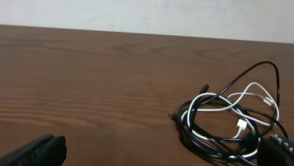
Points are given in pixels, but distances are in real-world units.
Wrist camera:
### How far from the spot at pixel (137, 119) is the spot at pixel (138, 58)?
~0.185 m.

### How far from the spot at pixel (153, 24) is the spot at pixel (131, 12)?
~0.065 m.

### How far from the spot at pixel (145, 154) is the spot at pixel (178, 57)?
~0.272 m.

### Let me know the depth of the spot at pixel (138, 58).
~0.486 m.

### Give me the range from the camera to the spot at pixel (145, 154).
~0.287 m.

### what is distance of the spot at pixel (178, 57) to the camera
~0.499 m.

